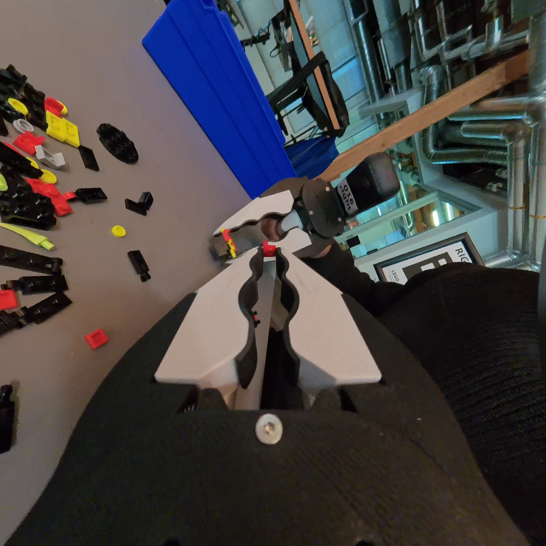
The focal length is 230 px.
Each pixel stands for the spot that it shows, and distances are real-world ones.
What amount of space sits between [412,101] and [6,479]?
15.287 feet

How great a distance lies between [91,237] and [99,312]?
0.048 m

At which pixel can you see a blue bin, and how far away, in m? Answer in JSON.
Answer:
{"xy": [212, 88], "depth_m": 0.331}

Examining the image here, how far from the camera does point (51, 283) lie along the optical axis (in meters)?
0.109

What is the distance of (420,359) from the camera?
0.234m

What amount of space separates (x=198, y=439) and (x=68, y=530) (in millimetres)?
22

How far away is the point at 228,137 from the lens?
38.1 centimetres

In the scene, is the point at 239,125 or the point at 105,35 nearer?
the point at 105,35

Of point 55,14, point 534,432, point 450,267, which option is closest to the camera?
point 534,432

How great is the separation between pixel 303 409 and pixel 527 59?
3518mm

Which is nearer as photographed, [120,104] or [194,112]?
[120,104]

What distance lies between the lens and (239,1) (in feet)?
15.363

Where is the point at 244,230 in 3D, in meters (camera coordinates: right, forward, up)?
(-0.044, 0.359, 0.066)

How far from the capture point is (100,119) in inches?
7.19

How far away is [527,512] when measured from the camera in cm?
13.4

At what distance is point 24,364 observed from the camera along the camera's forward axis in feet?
0.306

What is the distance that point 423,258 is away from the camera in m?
0.814

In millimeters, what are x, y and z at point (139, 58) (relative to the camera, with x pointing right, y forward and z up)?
(-163, 280, 262)
